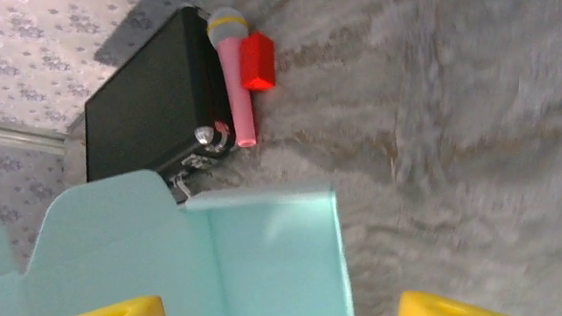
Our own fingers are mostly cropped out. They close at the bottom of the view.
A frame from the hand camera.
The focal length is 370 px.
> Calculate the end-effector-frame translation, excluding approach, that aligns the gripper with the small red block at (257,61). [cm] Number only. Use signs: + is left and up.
[2.2, 0.4]
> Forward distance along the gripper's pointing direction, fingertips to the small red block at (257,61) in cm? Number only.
37.1
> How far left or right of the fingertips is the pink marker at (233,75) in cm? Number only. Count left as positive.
5.2
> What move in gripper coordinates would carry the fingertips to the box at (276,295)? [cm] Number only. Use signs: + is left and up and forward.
[0.1, -14.0, 15.2]
